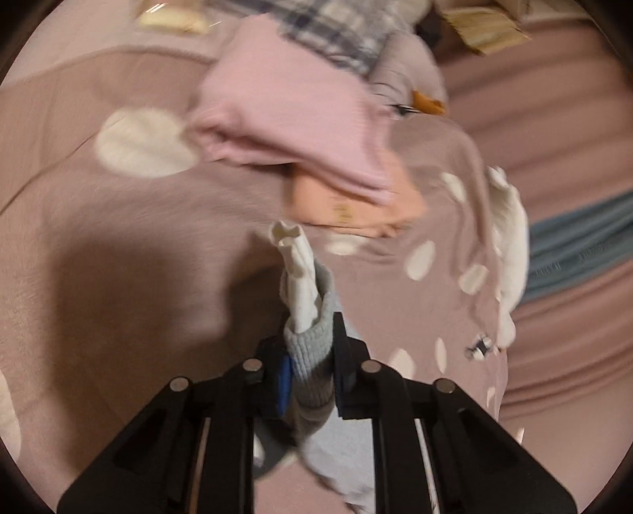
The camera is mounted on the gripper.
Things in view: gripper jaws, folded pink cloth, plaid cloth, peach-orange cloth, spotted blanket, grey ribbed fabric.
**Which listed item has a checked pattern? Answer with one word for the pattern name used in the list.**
plaid

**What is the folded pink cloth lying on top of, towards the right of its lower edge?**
a peach-orange cloth

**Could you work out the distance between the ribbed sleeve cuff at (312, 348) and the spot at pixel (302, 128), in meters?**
0.141 meters.

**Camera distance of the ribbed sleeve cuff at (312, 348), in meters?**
0.083 meters.

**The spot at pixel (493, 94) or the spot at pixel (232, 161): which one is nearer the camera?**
The spot at pixel (232, 161).

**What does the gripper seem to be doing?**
picking up a piece of clothing

